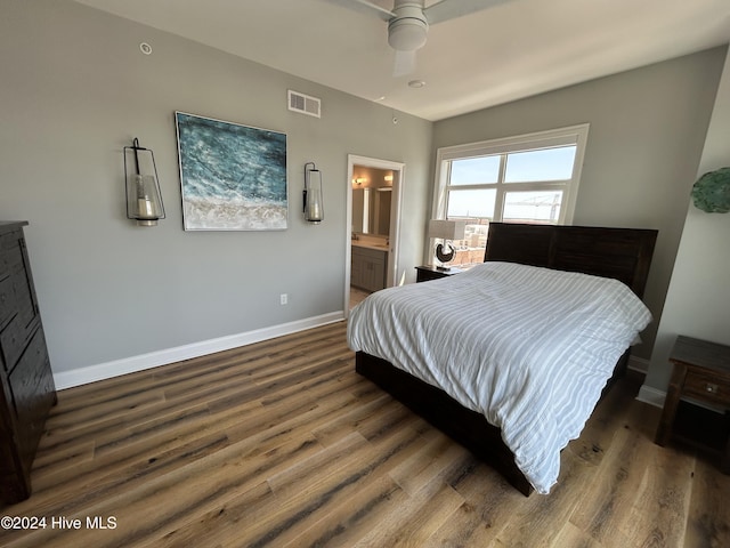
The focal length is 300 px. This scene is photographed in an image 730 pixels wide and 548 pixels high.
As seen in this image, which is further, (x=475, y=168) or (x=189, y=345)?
(x=475, y=168)

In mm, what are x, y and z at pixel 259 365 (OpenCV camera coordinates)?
(-965, 840, 2729)

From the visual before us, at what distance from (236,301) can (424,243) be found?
285 cm

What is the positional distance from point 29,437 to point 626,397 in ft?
13.1

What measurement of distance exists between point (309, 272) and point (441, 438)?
2.20 m

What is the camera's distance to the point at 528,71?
269cm

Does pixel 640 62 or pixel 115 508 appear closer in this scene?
pixel 115 508

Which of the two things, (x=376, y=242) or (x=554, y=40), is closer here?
(x=554, y=40)

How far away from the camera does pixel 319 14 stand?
77.7 inches

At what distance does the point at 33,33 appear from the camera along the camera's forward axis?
1.89 meters

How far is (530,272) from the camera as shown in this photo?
2.80m

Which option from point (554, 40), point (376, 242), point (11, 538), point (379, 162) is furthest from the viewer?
point (376, 242)

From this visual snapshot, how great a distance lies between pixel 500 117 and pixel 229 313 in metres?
3.76

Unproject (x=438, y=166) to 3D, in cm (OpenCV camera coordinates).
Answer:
(105, -154, 427)

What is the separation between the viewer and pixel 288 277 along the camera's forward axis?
3311mm

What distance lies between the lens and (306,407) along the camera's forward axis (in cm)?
219

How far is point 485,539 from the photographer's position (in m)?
1.34

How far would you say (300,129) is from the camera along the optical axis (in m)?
3.05

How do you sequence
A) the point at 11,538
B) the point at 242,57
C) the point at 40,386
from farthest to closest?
the point at 242,57
the point at 40,386
the point at 11,538

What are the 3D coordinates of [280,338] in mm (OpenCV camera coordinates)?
(-939, 712, 3295)

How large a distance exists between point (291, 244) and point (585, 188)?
10.0ft

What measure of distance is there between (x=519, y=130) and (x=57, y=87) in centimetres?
407

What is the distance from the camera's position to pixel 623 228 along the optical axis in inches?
103
